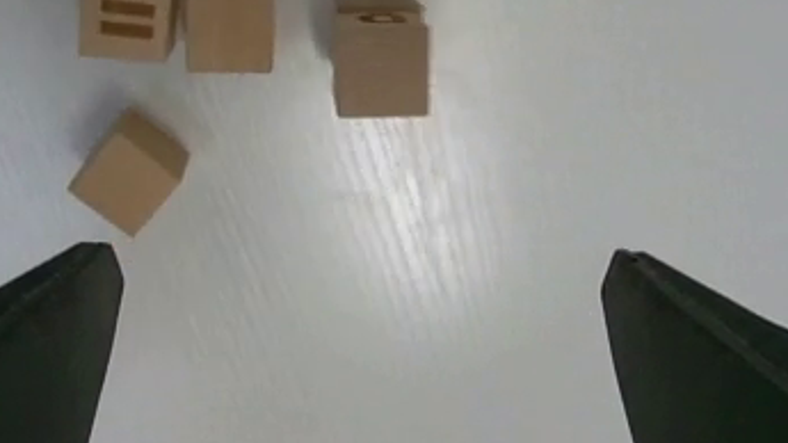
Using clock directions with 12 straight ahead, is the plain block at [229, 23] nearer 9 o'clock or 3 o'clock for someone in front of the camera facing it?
3 o'clock

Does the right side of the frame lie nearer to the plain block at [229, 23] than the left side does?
no

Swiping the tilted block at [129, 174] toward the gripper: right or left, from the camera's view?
right

